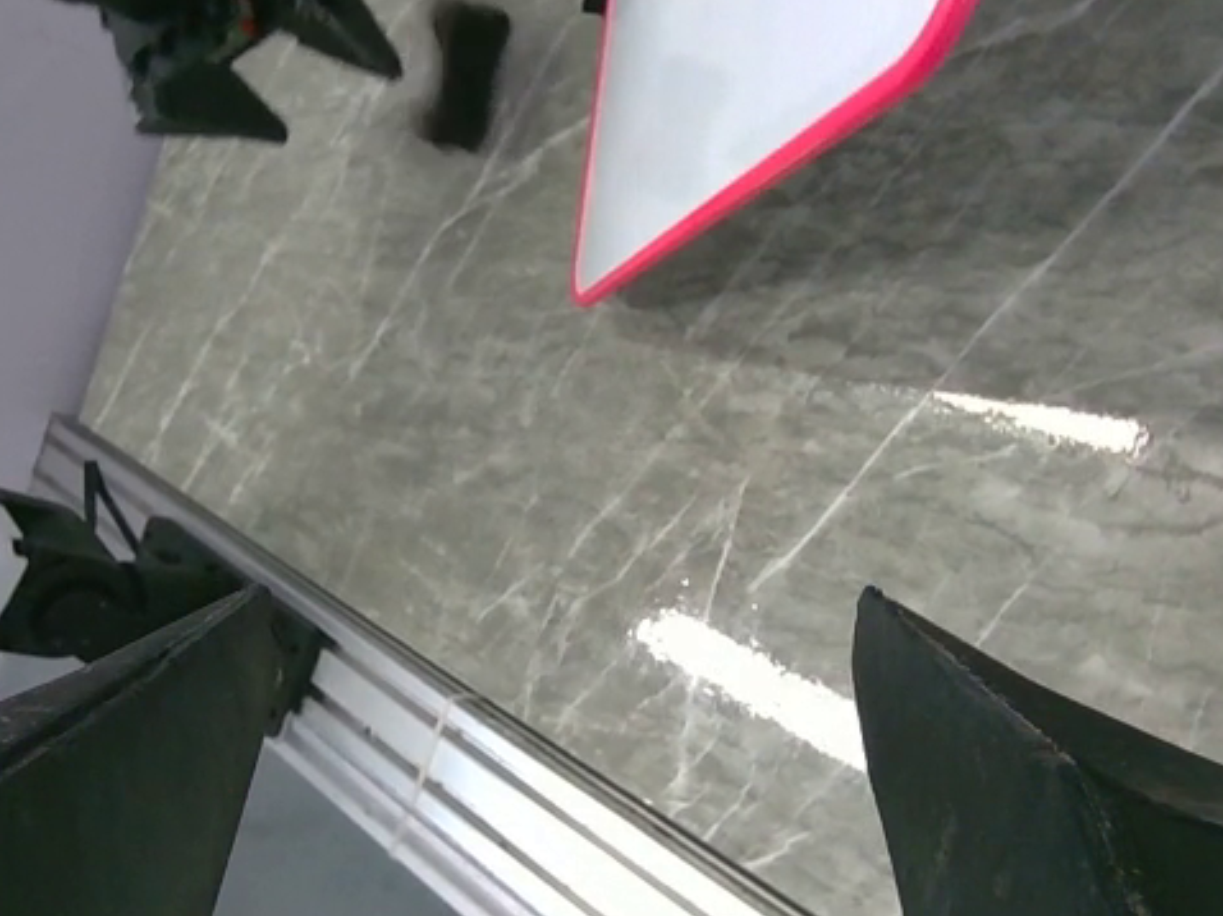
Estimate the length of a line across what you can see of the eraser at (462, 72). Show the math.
Physical size ≈ 8.8 cm
Edge pixels: (450, 150), (473, 4)
Size in the image = √((473 − 450)² + (150 − 4)²) = 148 px
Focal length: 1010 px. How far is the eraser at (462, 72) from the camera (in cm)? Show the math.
Depth = focal length × physical size ÷ size in the image = 1010 × 8.8 ÷ 148 = 60.1 cm
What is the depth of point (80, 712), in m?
0.096
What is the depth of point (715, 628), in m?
0.429
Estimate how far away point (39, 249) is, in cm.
75.7
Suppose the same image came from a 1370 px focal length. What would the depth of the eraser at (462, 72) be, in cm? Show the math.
Depth = focal length × physical size ÷ size in the image = 1370 × 8.8 ÷ 148 = 81.5 cm
